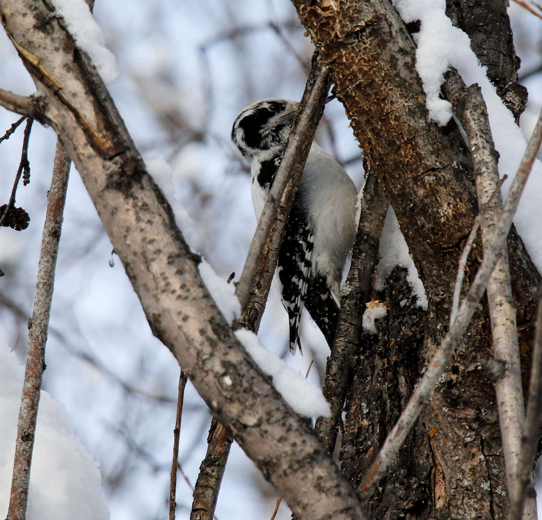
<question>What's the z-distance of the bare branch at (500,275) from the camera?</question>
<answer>58.7 centimetres</answer>
